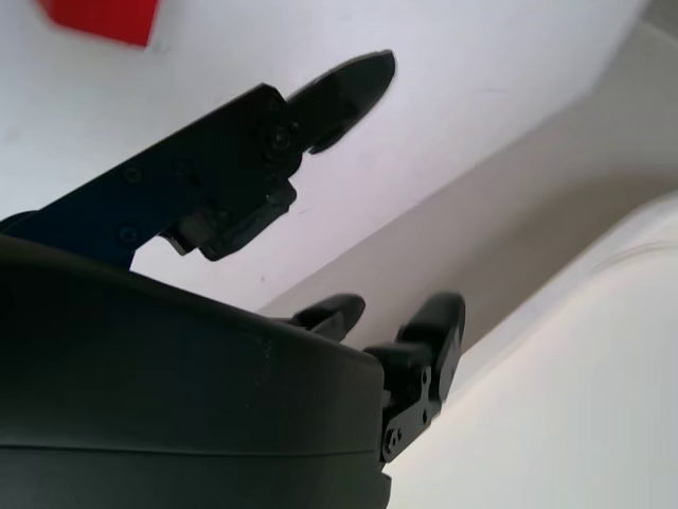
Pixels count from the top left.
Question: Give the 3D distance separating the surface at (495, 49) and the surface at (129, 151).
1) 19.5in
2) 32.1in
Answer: 1

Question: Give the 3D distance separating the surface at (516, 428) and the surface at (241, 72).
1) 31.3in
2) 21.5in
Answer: 1

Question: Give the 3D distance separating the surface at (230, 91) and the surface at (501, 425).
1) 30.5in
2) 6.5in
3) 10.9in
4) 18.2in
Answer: 1

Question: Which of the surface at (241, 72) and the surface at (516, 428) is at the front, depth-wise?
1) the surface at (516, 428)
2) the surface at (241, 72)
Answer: 2

